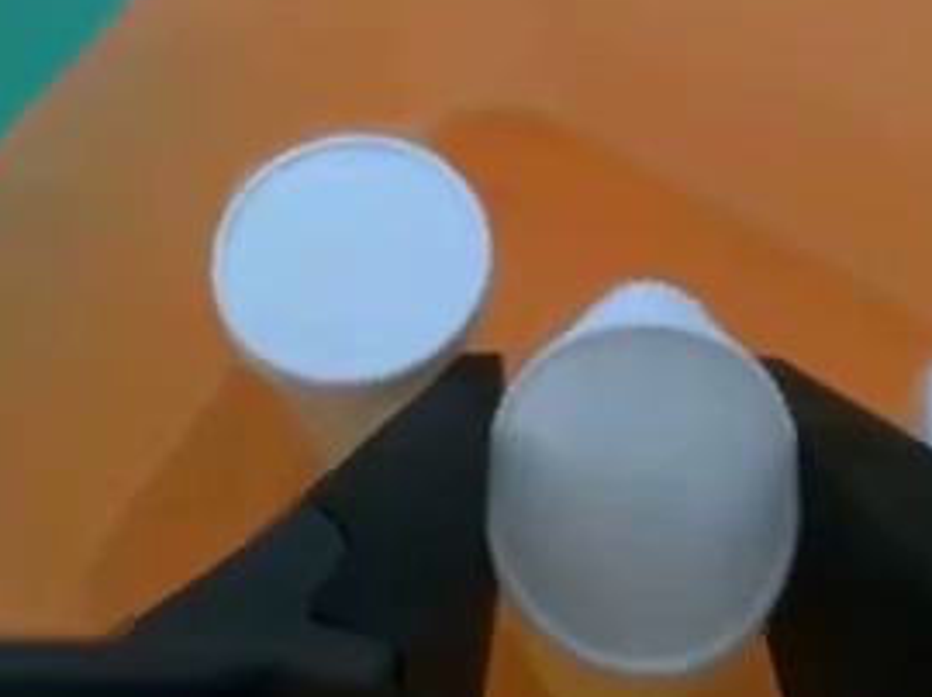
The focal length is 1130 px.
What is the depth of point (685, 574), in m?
0.082
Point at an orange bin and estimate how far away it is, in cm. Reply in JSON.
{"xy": [778, 91], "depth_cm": 16.2}
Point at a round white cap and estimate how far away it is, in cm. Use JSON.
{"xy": [357, 226], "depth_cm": 10.4}
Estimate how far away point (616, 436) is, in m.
0.085
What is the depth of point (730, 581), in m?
0.082
